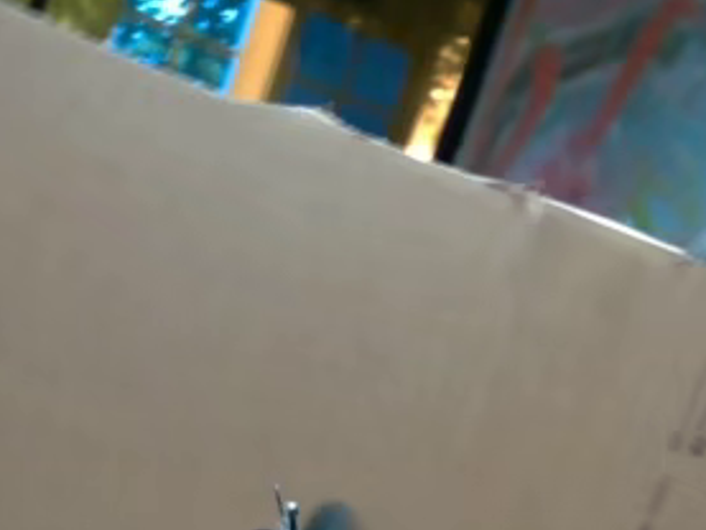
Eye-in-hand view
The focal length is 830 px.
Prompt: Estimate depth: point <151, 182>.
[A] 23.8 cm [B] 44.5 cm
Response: [B]

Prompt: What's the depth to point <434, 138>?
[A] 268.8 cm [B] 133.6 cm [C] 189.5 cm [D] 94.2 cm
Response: [A]

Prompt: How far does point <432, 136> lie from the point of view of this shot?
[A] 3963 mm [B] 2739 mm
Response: [B]

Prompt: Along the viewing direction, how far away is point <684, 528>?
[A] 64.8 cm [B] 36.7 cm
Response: [A]

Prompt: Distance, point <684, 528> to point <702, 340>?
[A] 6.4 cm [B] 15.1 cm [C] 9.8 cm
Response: [B]

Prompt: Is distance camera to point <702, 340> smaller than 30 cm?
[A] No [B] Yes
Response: [A]

